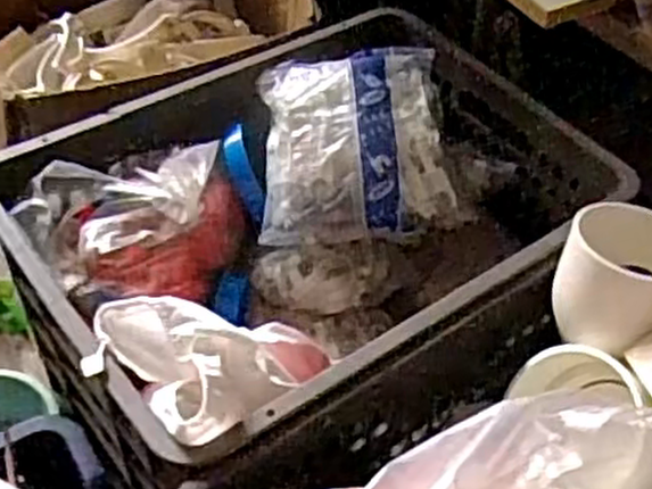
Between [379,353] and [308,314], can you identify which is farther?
[308,314]

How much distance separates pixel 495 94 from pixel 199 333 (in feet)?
1.442

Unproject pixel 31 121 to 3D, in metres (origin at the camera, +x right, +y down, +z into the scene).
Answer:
(-0.290, -0.122, 0.881)

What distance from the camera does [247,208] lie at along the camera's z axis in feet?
2.799

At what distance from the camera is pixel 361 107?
81.1 centimetres

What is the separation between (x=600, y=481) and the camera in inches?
25.18

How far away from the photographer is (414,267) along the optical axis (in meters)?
0.880

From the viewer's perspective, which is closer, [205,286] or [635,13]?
[635,13]

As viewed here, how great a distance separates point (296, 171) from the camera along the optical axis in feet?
2.715

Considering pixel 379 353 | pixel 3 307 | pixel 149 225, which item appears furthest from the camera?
pixel 3 307

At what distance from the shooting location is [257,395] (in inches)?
24.17

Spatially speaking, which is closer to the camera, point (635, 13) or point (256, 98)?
point (635, 13)

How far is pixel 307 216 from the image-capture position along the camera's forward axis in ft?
2.717

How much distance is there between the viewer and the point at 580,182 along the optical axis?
825mm

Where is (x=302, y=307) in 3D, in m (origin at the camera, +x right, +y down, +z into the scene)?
(-0.022, 0.060, 0.836)

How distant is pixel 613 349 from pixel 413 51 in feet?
1.218

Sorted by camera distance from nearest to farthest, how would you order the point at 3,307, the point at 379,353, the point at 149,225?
the point at 379,353 < the point at 149,225 < the point at 3,307

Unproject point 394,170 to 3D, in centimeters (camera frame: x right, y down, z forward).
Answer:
(6.2, -6.8, 79.9)

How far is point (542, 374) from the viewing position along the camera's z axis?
676 mm

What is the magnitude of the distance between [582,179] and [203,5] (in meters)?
0.521

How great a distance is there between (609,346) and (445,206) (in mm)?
200

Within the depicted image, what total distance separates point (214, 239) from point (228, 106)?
13.6 cm
